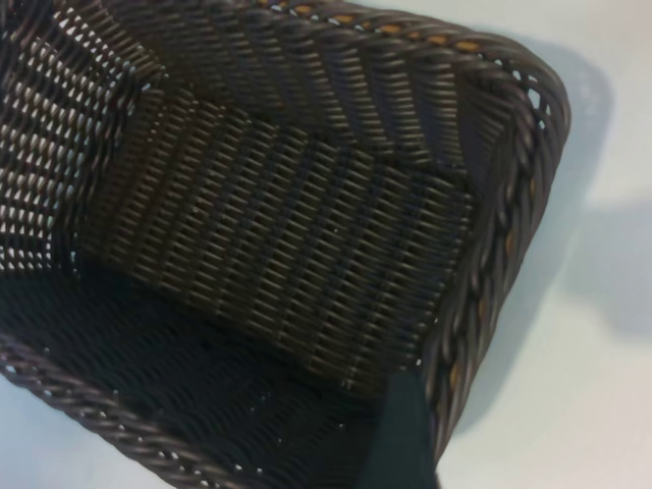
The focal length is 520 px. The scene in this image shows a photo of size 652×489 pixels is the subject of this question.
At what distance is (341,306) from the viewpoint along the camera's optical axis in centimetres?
31.5

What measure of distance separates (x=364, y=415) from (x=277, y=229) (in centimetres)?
12.7

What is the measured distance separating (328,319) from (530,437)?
0.124 meters

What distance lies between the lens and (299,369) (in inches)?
12.18

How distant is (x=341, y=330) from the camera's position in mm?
311

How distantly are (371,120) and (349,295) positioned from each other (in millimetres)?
105

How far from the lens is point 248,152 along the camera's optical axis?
360 millimetres

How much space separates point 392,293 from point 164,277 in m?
0.155

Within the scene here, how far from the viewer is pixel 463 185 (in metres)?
0.314

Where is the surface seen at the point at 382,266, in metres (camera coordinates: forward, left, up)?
(0.315, -0.032, -0.020)

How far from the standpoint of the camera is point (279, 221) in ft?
1.123

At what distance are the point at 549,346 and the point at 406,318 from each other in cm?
7.6

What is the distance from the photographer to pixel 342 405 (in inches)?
11.53

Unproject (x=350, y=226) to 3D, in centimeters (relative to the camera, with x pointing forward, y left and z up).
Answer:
(32.8, -1.4, 0.4)

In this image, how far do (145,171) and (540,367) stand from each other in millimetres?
288

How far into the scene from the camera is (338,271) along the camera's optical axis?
0.322 metres

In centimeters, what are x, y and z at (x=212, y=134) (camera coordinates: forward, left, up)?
(37.1, 8.3, 7.0)

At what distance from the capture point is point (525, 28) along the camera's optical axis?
0.345 m
